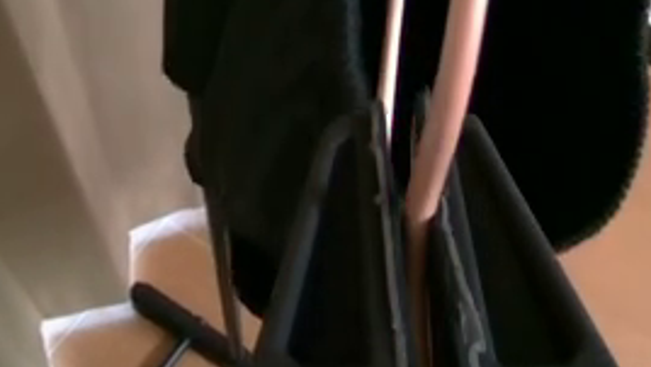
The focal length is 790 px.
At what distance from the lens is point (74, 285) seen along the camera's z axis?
44.07 inches

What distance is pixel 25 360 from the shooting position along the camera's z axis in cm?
105.4

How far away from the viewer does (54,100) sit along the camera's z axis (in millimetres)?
826

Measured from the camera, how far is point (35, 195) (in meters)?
0.911

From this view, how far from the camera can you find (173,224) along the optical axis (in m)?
1.314

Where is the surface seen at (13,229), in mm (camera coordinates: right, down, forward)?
(-363, 53, 927)

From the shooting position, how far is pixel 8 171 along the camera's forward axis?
84.8 cm

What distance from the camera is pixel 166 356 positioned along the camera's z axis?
118.6 cm

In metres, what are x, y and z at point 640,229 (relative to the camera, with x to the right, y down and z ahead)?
(0.577, 0.085, 1.451)

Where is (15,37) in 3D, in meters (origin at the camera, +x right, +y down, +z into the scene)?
(-0.281, -0.133, 0.719)

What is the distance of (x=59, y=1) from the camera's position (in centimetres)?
75.6

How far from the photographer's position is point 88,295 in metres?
1.157
